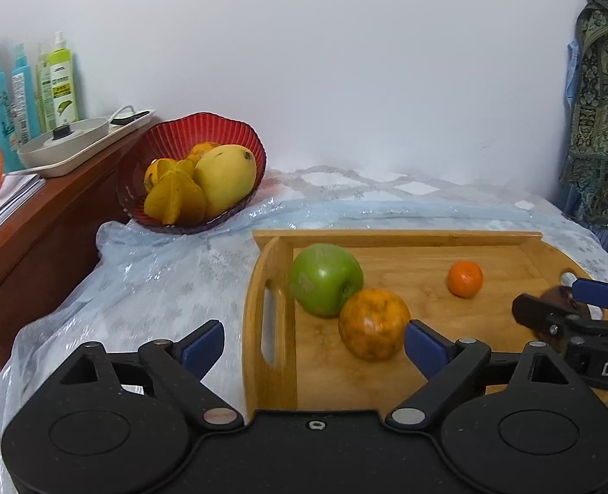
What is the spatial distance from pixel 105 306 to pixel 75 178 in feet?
0.562

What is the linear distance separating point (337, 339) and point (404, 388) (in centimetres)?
6.7

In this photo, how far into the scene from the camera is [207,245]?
0.362 m

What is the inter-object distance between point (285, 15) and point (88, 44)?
43.1cm

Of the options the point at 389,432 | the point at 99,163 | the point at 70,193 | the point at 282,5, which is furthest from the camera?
the point at 282,5

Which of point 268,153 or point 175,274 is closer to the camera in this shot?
point 175,274

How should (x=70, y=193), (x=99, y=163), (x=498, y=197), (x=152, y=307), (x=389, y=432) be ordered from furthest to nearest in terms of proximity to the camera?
(x=498, y=197) → (x=99, y=163) → (x=70, y=193) → (x=152, y=307) → (x=389, y=432)

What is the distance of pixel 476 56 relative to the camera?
48.4 cm

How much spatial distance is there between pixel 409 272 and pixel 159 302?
252 millimetres

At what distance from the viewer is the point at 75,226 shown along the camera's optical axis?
339mm

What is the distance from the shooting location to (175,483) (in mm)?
40

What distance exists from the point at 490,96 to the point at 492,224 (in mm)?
309

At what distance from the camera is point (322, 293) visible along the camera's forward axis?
0.784 feet

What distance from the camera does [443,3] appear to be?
1.407 feet

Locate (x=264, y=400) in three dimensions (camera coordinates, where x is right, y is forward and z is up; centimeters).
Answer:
(-2.5, 17.9, -9.4)

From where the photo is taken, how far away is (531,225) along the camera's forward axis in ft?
1.433

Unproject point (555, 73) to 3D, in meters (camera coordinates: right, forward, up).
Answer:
(0.559, 0.469, 0.390)

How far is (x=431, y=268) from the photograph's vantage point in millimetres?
320

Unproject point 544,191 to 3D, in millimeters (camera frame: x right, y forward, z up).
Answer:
(611, 640, 141)

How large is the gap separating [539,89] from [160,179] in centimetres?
74.9

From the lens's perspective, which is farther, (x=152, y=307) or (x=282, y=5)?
(x=282, y=5)

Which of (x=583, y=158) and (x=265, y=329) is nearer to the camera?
(x=265, y=329)

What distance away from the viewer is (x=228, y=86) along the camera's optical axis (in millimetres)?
546
